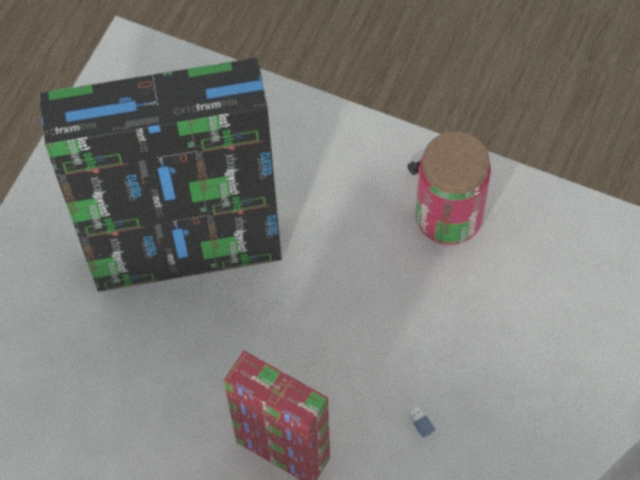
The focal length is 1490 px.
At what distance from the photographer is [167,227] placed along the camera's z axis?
58.88 inches

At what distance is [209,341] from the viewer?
156.9 centimetres

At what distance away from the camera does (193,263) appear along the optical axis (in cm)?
157.7

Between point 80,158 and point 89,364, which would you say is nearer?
point 80,158

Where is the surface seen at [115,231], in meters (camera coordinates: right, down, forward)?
(-0.204, -0.008, 1.483)

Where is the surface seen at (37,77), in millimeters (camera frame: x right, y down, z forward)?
(-514, -296, 2707)

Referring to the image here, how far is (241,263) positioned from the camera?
1.60 m

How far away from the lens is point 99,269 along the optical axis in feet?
5.08

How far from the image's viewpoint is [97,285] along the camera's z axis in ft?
5.19

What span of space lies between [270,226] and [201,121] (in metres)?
0.23

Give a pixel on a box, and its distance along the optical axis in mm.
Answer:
(278,417), 1362 mm

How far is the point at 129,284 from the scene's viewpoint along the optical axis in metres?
1.59

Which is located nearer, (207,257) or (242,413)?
(242,413)

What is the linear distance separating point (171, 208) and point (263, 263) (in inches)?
6.98

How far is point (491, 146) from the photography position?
8.610 ft

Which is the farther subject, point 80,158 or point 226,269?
point 226,269

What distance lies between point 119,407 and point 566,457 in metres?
0.46

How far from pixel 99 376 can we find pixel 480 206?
436 millimetres
